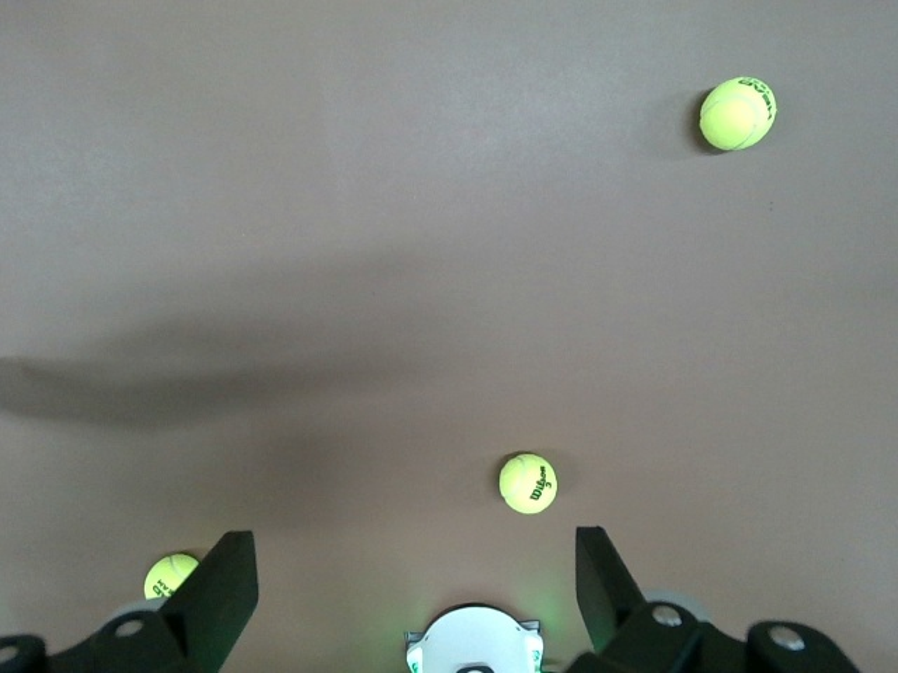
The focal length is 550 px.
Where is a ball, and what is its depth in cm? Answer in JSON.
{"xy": [737, 118], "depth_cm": 51.9}
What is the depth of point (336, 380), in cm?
64.7
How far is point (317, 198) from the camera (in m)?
0.586
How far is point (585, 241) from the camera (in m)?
0.602
